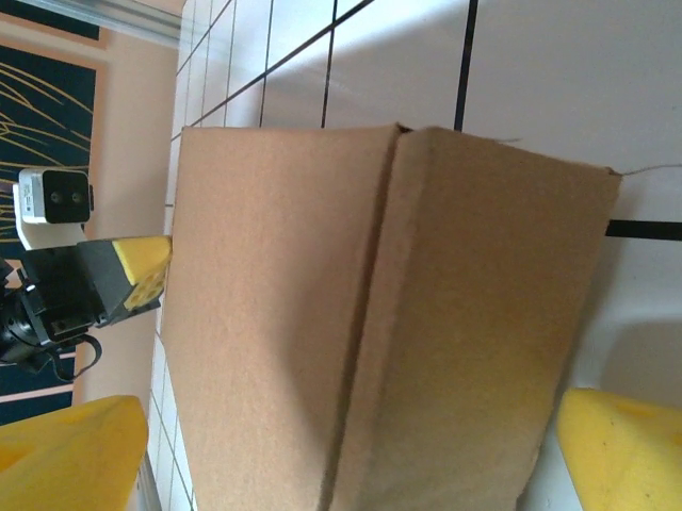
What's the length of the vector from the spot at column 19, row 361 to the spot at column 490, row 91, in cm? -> 41.8 centimetres
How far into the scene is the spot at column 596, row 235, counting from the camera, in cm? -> 8.9 centimetres
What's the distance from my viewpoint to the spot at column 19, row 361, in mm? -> 357 millimetres
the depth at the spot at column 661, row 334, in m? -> 0.089 metres
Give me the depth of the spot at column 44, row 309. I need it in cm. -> 29.3 centimetres
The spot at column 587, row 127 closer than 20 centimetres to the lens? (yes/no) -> Yes
